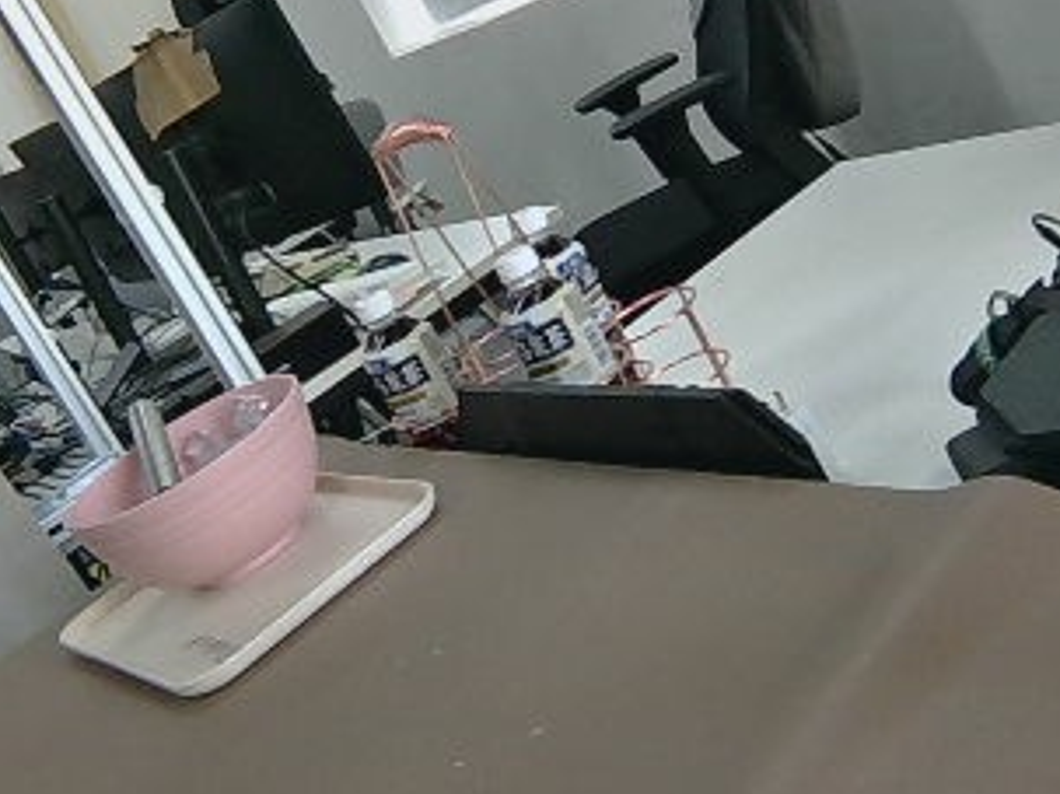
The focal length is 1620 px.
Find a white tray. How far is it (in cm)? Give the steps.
Location: (187, 645)
Opposite edges: (109, 666), (430, 494)
Apparent size = sqrt((430 - 109)**2 + (666 - 494)**2) = 364 px
True size ~ 25.7 cm
Distance from the camera = focal length * true size / apparent size = 1620 * 25.7 / 364 = 114.4 cm
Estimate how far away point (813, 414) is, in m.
1.19
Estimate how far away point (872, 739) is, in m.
0.63
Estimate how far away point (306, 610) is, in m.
1.04
